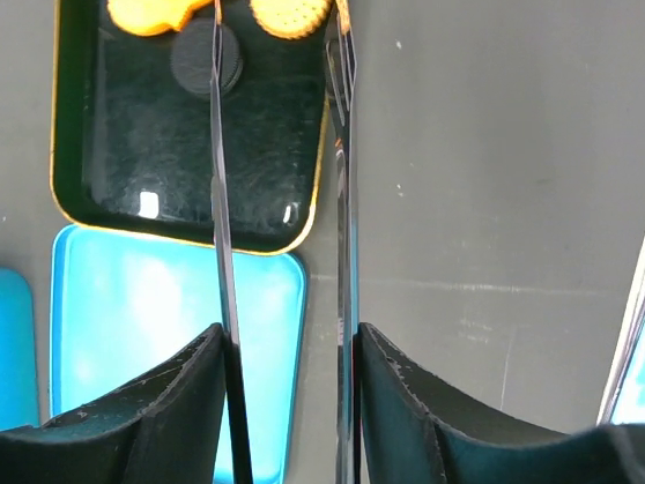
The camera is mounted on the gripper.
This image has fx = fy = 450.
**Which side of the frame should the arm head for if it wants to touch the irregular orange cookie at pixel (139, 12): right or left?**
Left

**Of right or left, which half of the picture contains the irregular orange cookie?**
Left

